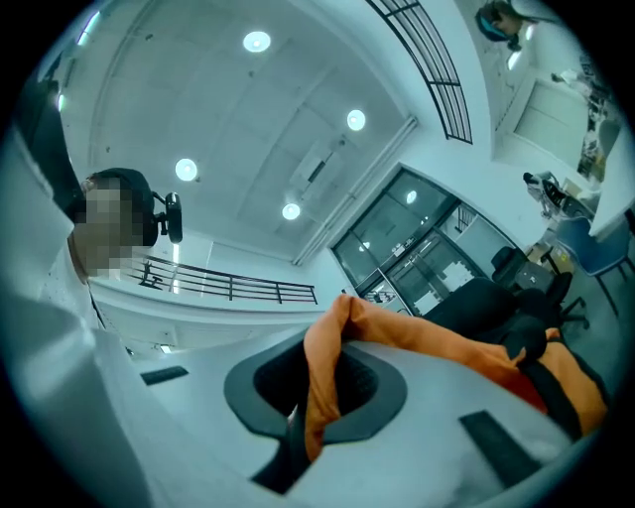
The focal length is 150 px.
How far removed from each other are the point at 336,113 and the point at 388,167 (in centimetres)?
227.3

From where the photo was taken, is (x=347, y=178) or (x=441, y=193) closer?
(x=441, y=193)

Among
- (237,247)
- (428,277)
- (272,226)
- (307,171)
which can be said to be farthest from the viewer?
(272,226)

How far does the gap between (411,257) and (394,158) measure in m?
3.042

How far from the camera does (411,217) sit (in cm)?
358.6

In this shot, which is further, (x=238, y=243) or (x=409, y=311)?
(x=238, y=243)

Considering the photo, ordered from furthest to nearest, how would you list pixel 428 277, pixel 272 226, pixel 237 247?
pixel 272 226, pixel 237 247, pixel 428 277

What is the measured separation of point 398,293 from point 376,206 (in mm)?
2739

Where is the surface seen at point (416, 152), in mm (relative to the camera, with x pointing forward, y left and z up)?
(3338, -2789, 2804)

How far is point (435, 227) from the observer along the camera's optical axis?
117.31 inches

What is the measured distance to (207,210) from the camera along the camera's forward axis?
441.4 cm

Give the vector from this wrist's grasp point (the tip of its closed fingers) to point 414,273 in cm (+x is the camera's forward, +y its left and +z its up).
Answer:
(304.2, -227.3, -47.0)

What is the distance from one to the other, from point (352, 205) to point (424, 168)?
235.8cm

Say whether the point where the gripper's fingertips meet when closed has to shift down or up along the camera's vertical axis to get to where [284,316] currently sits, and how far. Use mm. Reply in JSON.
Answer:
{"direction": "down", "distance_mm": 1534}

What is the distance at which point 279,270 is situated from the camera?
501.9 centimetres

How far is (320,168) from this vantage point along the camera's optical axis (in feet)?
11.209

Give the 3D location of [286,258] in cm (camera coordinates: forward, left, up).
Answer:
(561.8, 119.9, -27.9)

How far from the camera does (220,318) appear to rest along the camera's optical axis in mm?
2472

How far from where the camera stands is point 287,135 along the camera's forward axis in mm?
3758

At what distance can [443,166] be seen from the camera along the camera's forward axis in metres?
2.748

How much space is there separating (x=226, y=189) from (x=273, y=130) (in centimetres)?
232.0

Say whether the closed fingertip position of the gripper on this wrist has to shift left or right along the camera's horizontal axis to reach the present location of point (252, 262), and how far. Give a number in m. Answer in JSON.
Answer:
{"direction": "left", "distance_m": 2.081}

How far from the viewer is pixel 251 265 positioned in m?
4.438

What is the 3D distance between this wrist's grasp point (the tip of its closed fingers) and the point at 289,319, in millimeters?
3778

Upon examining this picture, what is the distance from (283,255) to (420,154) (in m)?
5.583

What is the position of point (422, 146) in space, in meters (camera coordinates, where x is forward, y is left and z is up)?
(3.196, -2.938, 2.953)
